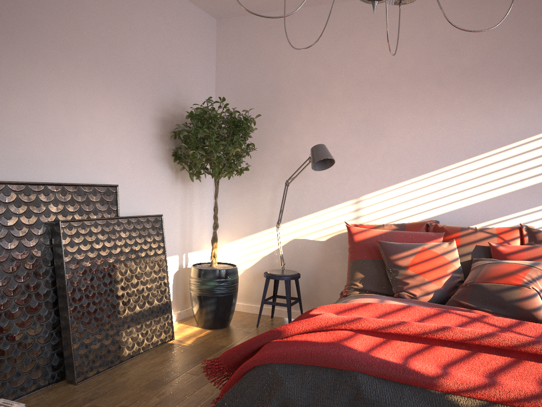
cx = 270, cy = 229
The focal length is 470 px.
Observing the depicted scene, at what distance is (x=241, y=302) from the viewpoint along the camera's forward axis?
477 cm

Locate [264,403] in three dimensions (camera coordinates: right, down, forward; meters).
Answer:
(-0.03, 0.76, 2.05)

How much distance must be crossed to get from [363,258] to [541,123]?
5.66ft

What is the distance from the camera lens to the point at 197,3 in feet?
14.1

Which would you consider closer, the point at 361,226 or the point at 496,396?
the point at 496,396

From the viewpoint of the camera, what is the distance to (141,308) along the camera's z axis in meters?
3.50

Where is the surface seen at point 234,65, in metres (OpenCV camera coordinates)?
(-0.36, -1.62, 4.63)

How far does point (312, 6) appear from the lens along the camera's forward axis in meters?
4.26

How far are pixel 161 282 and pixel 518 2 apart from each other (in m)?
3.53

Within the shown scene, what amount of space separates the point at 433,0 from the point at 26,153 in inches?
130

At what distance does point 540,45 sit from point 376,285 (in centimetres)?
223

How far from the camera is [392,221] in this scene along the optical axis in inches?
162

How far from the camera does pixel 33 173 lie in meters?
2.87

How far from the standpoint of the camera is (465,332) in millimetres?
2048

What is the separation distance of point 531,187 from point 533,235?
434 mm

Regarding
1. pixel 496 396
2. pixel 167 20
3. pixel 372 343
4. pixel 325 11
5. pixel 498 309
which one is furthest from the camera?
pixel 325 11

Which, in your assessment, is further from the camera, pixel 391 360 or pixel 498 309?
pixel 498 309

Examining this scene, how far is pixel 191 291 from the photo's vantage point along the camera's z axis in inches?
163

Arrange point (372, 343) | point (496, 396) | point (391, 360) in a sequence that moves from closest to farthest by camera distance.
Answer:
point (496, 396), point (391, 360), point (372, 343)

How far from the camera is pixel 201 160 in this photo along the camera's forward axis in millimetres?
3928

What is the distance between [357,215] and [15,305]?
2.78m

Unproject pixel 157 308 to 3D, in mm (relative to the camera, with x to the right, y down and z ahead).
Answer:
(-885, 617, 3671)

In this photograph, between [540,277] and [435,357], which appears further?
[540,277]
